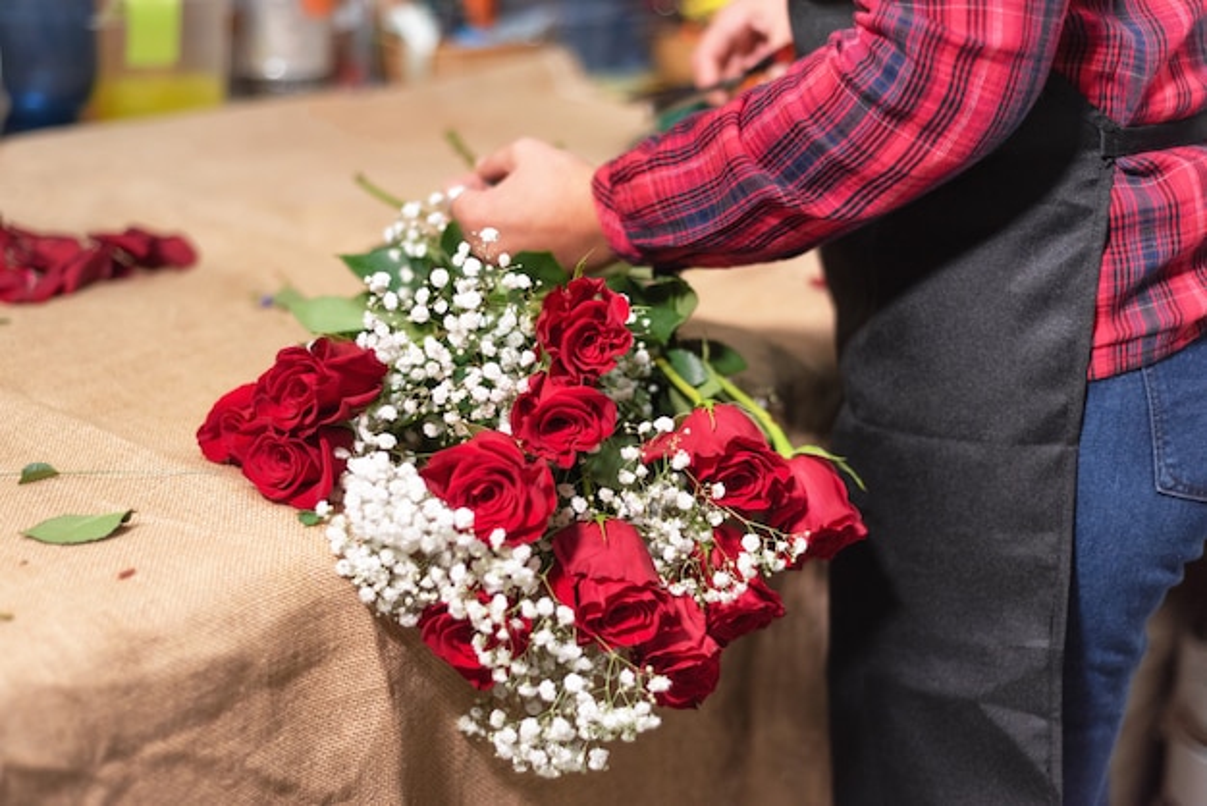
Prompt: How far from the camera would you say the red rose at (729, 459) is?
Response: Around 45.7 in.

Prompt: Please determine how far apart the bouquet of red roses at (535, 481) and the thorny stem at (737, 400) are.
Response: Around 8.7 in.

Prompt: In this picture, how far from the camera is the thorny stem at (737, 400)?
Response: Around 50.7 in.

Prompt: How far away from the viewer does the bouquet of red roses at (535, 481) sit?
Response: Around 43.6 in.

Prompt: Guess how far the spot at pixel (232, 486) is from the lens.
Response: Around 46.4 in.

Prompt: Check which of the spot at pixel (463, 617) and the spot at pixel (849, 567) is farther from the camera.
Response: The spot at pixel (849, 567).

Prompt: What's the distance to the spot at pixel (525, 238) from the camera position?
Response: Around 49.4 in.

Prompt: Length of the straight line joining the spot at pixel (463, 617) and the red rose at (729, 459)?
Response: Around 7.0 in.

